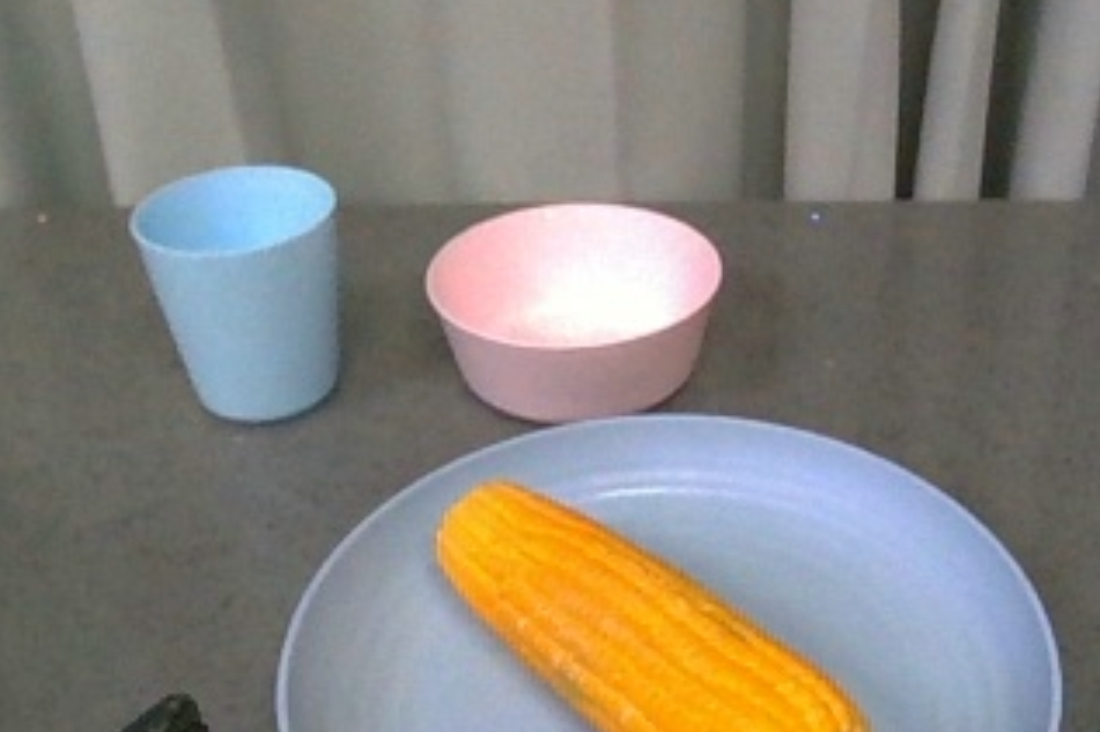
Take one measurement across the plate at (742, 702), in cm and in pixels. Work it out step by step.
Actual span ≈ 21.4 cm
Edge pixels: (279, 702), (1060, 702)
Span in pixels = 1060 - 279 = 781 px
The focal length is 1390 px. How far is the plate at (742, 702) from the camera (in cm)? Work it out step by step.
Depth = focal length · actual span / span in pixels = 1390 · 21.4 / 781 = 38.1 cm
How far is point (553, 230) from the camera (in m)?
0.605
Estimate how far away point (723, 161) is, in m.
0.732
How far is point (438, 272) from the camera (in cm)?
56.4
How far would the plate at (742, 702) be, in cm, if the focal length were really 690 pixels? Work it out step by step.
Depth = focal length · actual span / span in pixels = 690 · 21.4 / 781 = 18.9 cm
